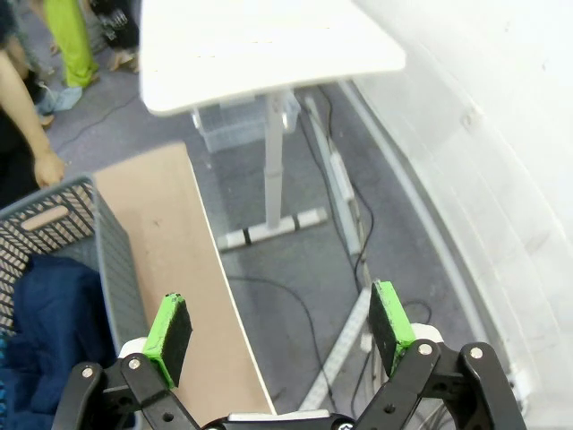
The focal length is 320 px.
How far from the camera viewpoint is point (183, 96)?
58.1 cm

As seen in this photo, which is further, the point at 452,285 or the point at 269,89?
the point at 452,285

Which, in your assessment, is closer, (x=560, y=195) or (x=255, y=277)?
(x=560, y=195)

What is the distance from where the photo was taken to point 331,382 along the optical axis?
3.774 ft

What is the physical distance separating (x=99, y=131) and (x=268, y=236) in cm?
124.6

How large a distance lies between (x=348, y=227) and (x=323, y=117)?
0.693m

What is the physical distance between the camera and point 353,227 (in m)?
1.447

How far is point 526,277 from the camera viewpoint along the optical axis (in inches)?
37.71

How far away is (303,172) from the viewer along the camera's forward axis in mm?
1594

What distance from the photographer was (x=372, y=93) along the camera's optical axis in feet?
5.588

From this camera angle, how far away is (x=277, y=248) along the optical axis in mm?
1411

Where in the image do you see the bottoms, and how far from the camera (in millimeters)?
(45,313), 300 millimeters

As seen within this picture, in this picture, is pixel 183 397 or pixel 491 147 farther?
pixel 491 147

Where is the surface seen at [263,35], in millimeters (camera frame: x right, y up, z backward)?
(-53, 451, -688)

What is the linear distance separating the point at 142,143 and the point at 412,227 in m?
1.475

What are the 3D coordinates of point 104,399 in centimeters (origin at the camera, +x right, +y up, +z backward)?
(-5.6, -5.4, -7.9)

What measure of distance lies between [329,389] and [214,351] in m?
0.932

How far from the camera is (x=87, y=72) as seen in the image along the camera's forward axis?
70.10 inches
